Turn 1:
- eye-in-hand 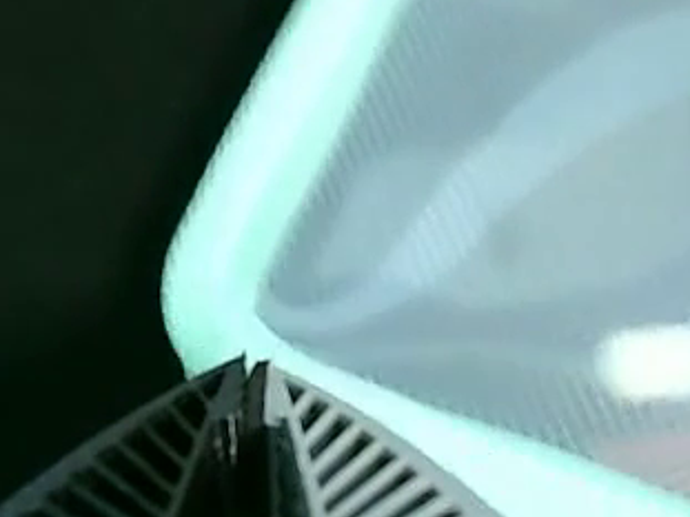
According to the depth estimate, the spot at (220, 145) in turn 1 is 18 cm from the camera.
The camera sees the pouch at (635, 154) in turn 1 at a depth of 17 cm.
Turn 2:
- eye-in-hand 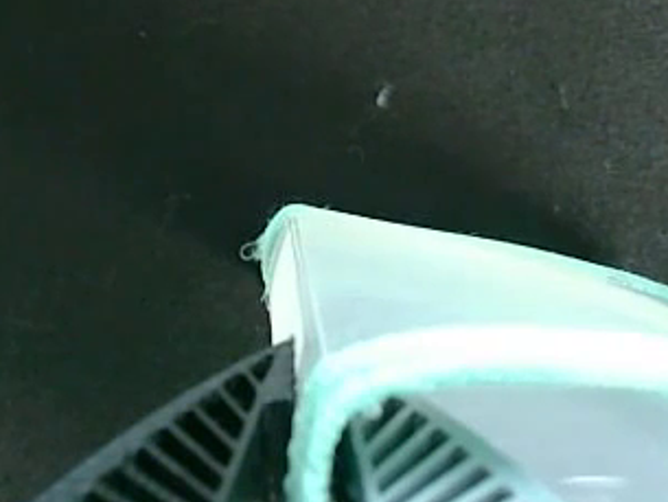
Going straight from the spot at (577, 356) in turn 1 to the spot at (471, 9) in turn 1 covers 6 cm.
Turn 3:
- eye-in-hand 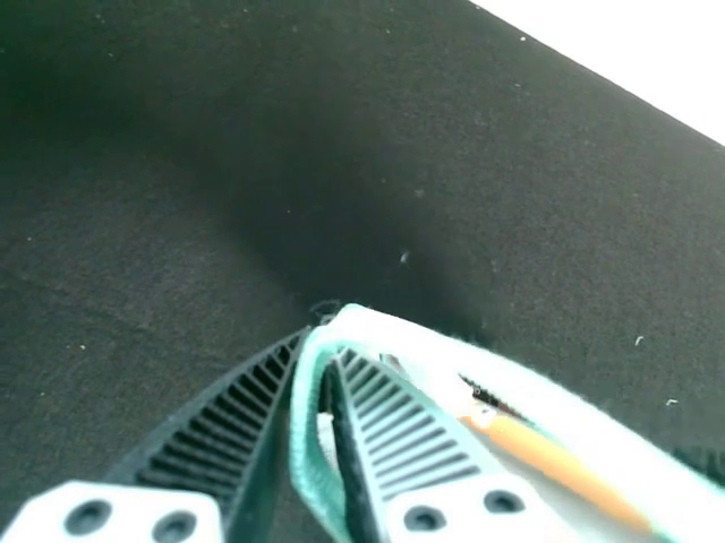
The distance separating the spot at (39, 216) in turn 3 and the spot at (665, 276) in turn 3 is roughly 29 cm.
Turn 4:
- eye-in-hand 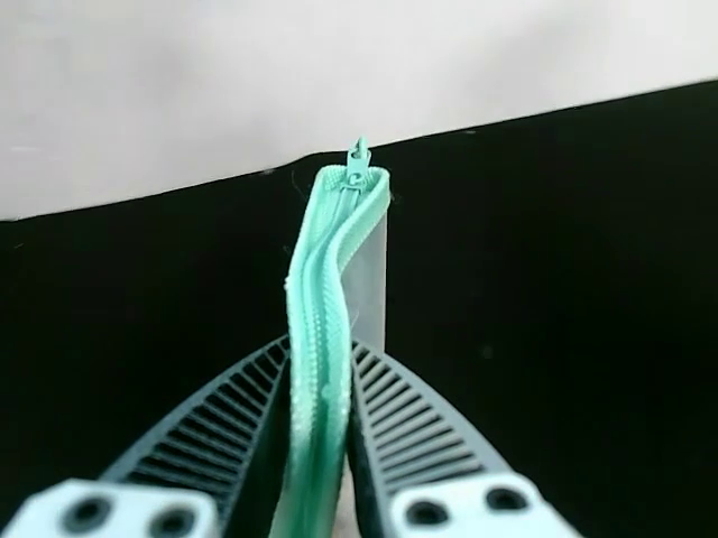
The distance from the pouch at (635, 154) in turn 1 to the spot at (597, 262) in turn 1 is 2 cm.
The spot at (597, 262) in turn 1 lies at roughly 17 cm from the camera.
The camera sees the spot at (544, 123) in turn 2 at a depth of 27 cm.
